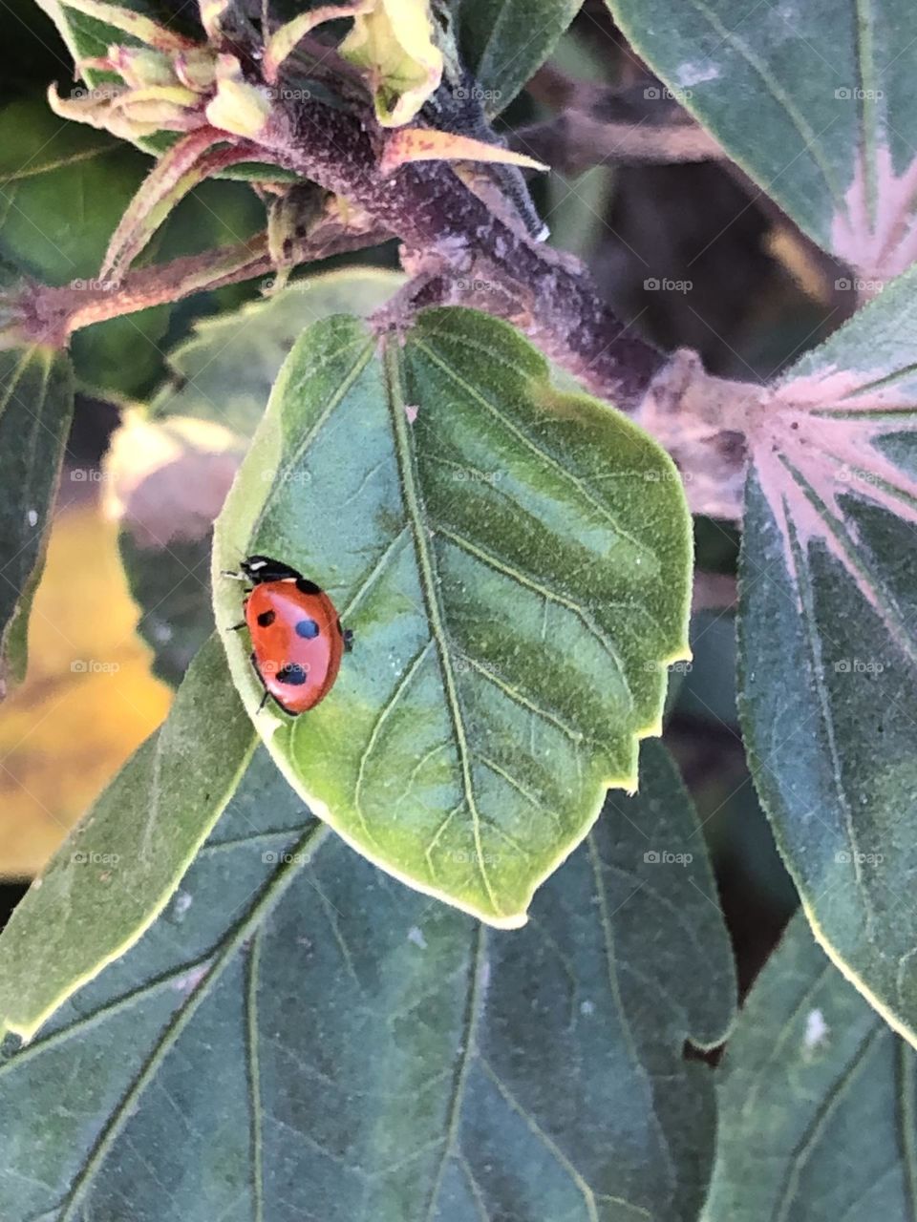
Prompt: Give the true size of the leaf midrib near 433,596 along its longest axis. I need it in mm.
Response: It measures roughly 25 millimetres.

Prompt: Edge to edge, how wide is the green leaf near 463,598 in mm?
Response: I'd estimate 20 millimetres.

Prompt: Tell me how wide the branch near 160,284 is. I need it in mm.
Response: 2 millimetres

Prompt: How far is the branch near 160,284 from me, looking through this camera in mm?
Response: Depth: 84 millimetres.

Prompt: Please, the length of the branch near 160,284 in mm?
Response: I'd say 20 millimetres.

